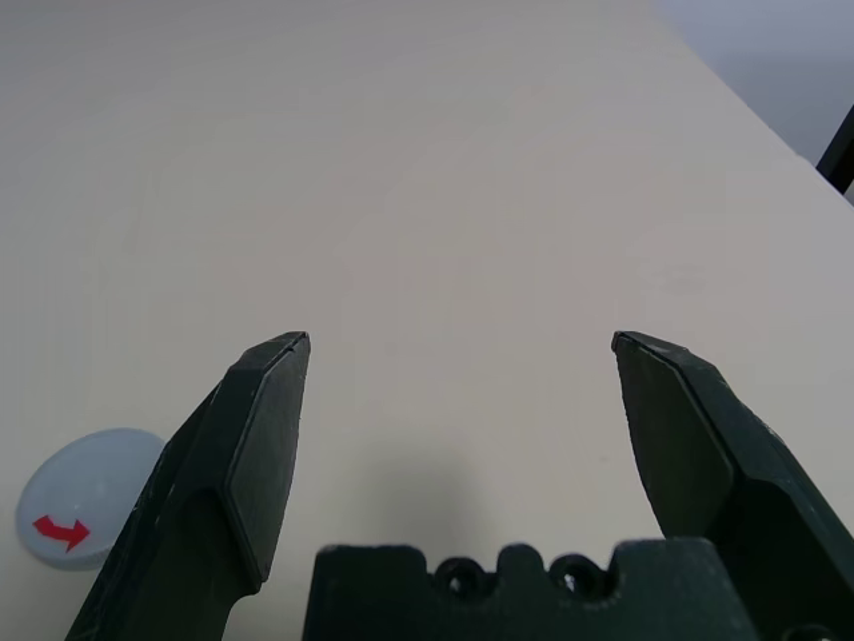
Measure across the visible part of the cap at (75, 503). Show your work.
Physical size ~ 4.9 cm
Edges: (46, 562), (112, 429)
Size in the image = sqrt((112 - 46)**2 + (562 - 429)**2) = 148 px
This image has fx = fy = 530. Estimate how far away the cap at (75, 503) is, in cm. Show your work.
Distance from the camera = focal length * physical size / size in the image = 530 * 4.9 / 148 = 17.5 cm
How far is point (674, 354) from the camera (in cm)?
10.4
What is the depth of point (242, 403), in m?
0.093
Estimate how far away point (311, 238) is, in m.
0.301
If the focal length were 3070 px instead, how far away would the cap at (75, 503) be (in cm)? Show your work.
Distance from the camera = focal length * physical size / size in the image = 3070 * 4.9 / 148 = 101.6 cm
